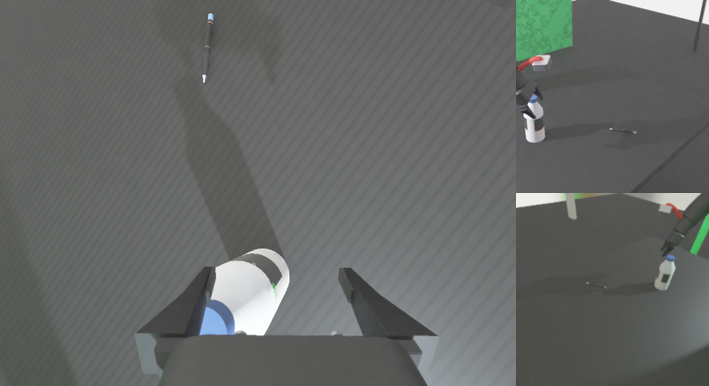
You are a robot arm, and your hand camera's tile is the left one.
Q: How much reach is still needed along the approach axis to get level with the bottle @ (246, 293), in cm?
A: 1.3
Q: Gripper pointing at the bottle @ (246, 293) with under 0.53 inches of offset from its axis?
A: no
